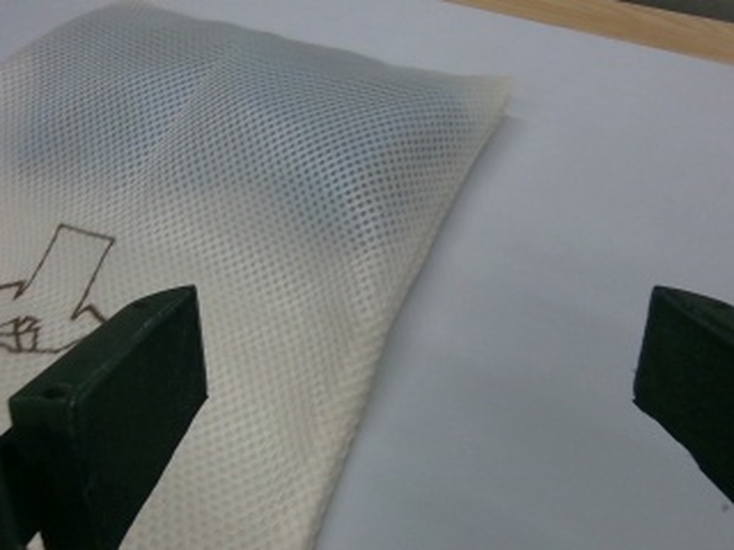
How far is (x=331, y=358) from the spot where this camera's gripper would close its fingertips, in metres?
0.095

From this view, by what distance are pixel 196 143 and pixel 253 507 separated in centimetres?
16.9

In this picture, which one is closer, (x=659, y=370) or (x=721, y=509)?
(x=659, y=370)

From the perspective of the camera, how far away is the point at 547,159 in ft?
0.883

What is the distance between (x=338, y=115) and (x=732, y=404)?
206 mm

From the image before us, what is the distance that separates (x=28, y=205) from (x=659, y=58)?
1.251 feet

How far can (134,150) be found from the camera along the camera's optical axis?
0.251 m

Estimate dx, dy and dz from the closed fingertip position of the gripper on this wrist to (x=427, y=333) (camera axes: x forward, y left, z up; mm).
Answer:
(100, -15, -18)

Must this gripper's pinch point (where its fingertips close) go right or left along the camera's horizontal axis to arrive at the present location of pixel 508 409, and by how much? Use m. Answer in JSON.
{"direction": "right", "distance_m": 0.043}

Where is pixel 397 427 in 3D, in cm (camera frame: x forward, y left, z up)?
(19.1, -1.2, -5.9)

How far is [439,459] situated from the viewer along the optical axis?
18.3 centimetres

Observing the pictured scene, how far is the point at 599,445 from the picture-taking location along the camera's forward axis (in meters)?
0.182

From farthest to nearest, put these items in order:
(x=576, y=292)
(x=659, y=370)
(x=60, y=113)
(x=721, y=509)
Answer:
(x=60, y=113) > (x=576, y=292) > (x=721, y=509) > (x=659, y=370)

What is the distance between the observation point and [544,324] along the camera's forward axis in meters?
0.211

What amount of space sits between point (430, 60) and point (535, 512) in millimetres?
275

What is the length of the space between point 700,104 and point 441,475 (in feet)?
0.882

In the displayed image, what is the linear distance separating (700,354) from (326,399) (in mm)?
137

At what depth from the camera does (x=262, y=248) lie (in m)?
0.225

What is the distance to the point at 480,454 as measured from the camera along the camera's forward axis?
0.183m

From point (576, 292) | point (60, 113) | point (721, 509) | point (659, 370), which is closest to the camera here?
point (659, 370)

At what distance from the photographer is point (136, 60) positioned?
0.901 ft

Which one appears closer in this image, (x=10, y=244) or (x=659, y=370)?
(x=659, y=370)

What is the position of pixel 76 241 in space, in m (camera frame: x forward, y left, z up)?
(0.236, 0.136, 0.016)

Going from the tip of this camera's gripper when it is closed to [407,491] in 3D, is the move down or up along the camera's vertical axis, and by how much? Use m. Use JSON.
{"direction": "down", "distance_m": 0.071}

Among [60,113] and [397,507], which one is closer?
[397,507]

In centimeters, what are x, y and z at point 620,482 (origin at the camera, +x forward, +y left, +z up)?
(17.4, -9.0, -7.4)

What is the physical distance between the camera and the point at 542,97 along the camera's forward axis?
0.986 ft
